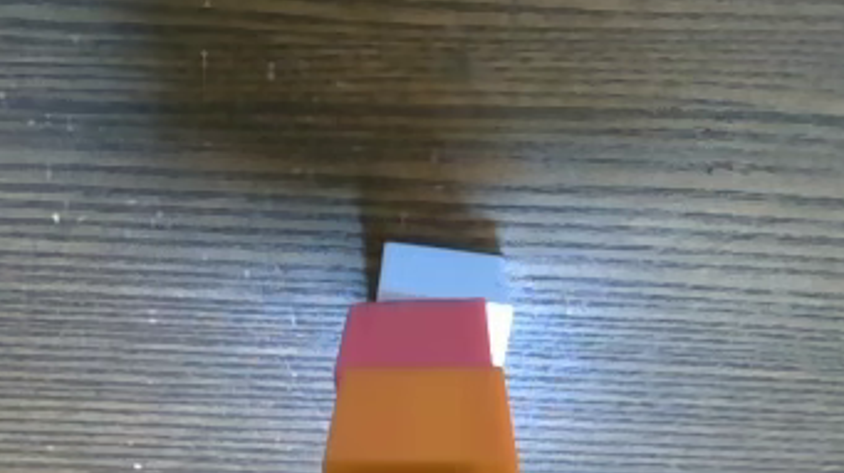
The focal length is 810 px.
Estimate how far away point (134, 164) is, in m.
0.167
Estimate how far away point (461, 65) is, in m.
0.157
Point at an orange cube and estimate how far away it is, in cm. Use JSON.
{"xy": [424, 432], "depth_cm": 11.1}
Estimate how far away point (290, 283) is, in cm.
17.8
